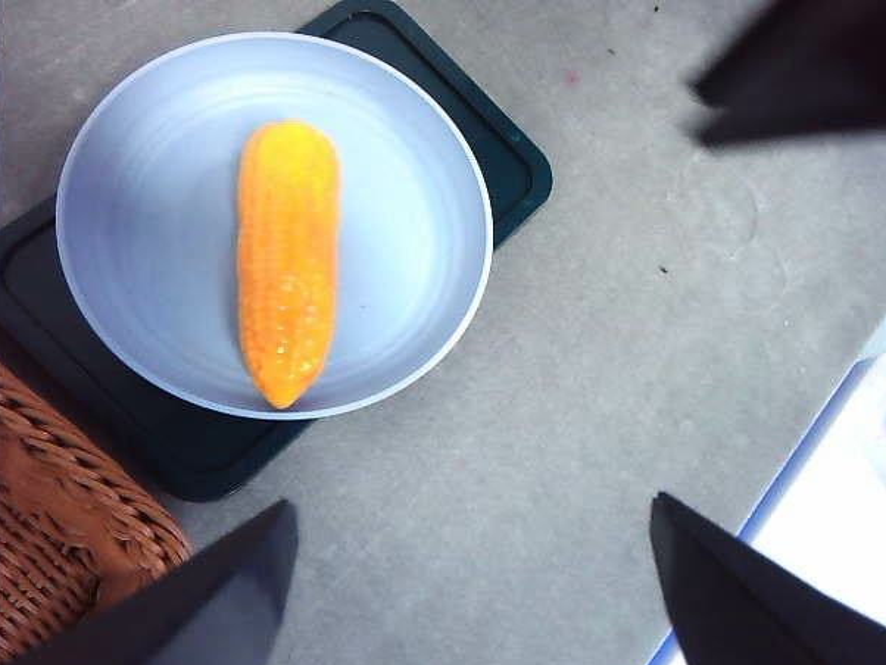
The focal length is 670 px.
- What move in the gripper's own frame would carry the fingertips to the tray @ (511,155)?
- right: 2.0 centimeters, then up: 4.3 centimeters, then forward: 30.5 centimeters
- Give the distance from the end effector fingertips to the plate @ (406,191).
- 27.3 centimeters
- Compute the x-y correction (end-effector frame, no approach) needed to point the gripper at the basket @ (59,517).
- left: 16.6 centimeters, then down: 8.3 centimeters
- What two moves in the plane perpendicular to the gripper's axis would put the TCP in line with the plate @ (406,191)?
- left: 3.9 centimeters, then up: 2.6 centimeters
